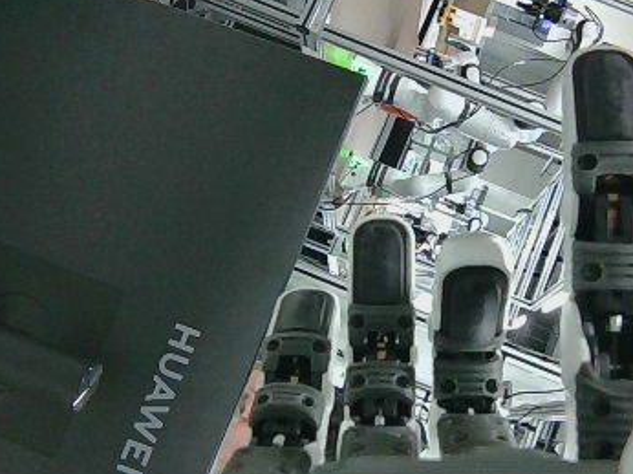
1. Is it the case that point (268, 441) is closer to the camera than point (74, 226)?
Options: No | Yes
Yes
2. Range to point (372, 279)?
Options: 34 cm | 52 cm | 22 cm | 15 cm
22 cm
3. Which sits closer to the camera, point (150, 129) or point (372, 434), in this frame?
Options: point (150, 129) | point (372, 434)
point (372, 434)
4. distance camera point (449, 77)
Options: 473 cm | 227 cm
227 cm
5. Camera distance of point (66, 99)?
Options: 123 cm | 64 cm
64 cm
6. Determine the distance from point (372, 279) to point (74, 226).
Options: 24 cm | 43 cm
43 cm
